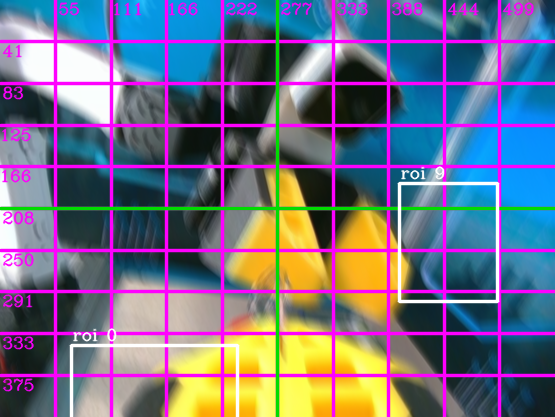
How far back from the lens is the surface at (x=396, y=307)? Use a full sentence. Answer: The surface at (x=396, y=307) is at a depth of 15.3 centimeters.
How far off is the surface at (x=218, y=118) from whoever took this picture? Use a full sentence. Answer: The distance from the camera to the surface at (x=218, y=118) is 27.6 centimeters.
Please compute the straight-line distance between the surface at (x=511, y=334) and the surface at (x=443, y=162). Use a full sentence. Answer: The Euclidean distance from the surface at (x=511, y=334) to the surface at (x=443, y=162) measures 41.7 centimeters.
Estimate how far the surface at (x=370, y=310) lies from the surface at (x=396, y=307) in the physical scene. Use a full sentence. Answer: The surface at (x=370, y=310) lies at a distance from the surface at (x=396, y=307) of about 1.3 centimeters.
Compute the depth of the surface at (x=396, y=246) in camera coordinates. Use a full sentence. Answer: From the viewpoint of this photo, the surface at (x=396, y=246) is 17.7 centimeters away.
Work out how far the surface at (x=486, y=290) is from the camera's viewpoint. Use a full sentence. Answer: Measured from the camera, the surface at (x=486, y=290) is 70.1 centimeters away.
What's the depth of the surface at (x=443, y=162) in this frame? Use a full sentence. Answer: From the lens, the surface at (x=443, y=162) is about 84.8 centimeters away.
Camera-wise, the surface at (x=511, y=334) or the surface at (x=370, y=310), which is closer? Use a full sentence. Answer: Looking at the surface at (x=511, y=334) and the surface at (x=370, y=310), what sits nearer the lens is the surface at (x=370, y=310).
